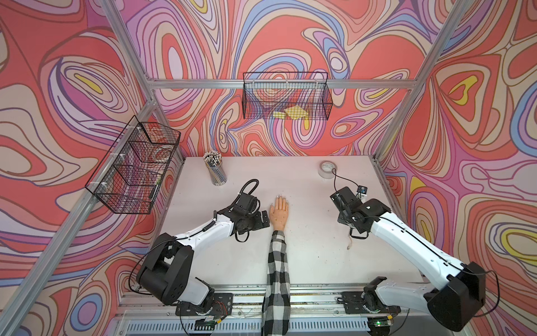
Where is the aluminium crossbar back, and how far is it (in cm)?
(152, 83), 89.5 cm
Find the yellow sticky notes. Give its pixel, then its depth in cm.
(296, 112), 93.1 cm
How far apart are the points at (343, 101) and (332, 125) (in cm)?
13.9
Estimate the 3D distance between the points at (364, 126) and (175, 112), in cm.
100.2
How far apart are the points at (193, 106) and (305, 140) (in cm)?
62.7
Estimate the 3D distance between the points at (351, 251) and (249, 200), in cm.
50.7
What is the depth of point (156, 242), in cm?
45.4
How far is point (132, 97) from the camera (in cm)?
83.3
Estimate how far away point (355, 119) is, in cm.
108.2
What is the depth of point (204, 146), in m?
1.208
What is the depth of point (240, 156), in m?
1.258
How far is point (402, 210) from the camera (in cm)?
104.2
